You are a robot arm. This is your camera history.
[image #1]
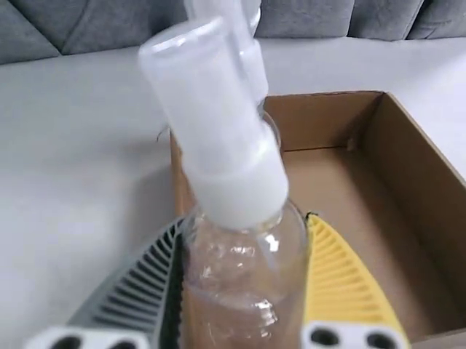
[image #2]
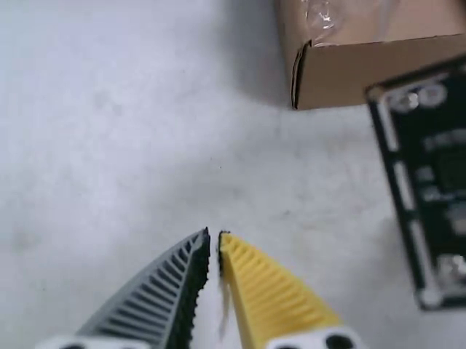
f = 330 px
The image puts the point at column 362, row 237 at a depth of 16.4 centimetres.
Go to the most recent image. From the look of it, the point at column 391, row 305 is 15.2 centimetres from the camera.
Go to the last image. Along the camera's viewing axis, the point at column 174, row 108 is 19.9 centimetres out.
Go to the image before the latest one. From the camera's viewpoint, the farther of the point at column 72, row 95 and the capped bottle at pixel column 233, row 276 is the point at column 72, row 95.
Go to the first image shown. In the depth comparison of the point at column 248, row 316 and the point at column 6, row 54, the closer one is the point at column 248, row 316.
